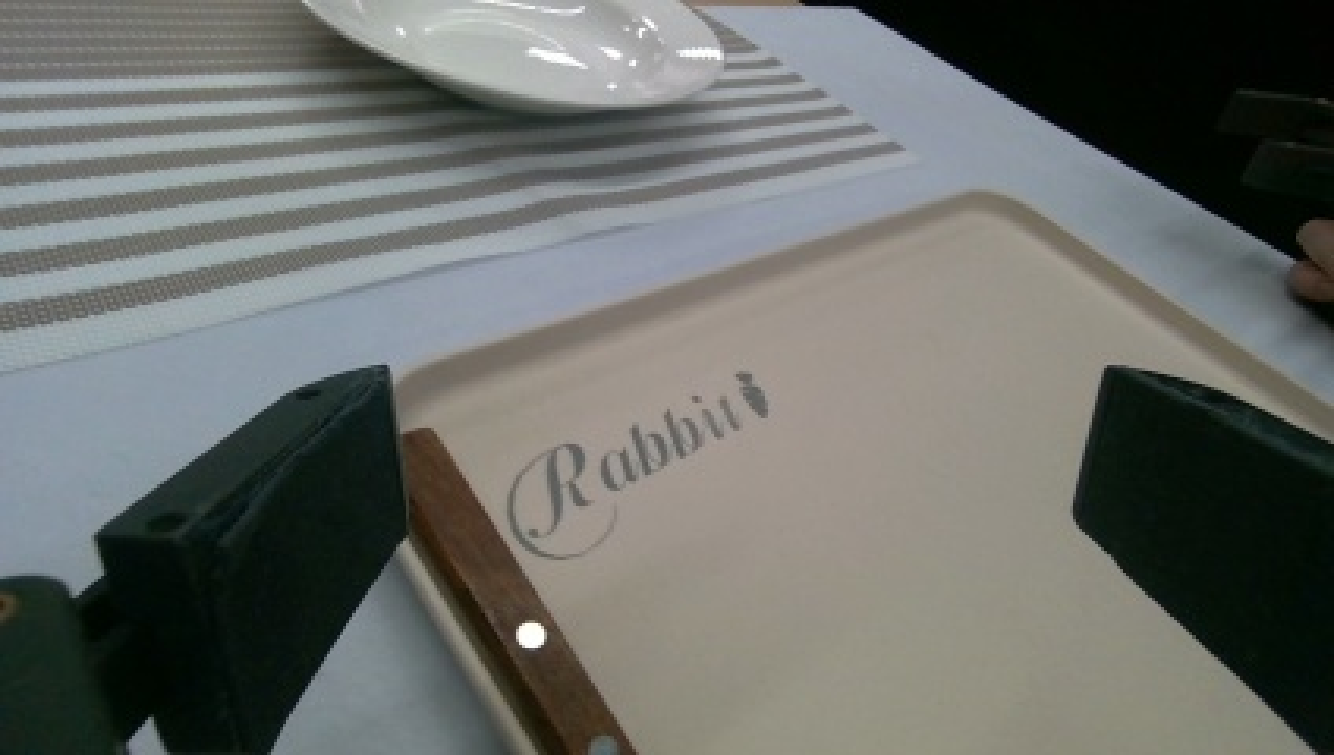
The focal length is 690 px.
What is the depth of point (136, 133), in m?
0.245
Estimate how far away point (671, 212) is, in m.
0.307
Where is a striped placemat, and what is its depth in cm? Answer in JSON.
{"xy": [243, 171], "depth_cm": 24.7}
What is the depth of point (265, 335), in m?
0.199
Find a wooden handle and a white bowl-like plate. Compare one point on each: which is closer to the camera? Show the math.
Wooden handle: at (561, 709), depth ≈ 13.7 cm
White bowl-like plate: at (536, 55), depth ≈ 36.9 cm
Compare the depths: 13.7 < 36.9
Closer to the camera: wooden handle
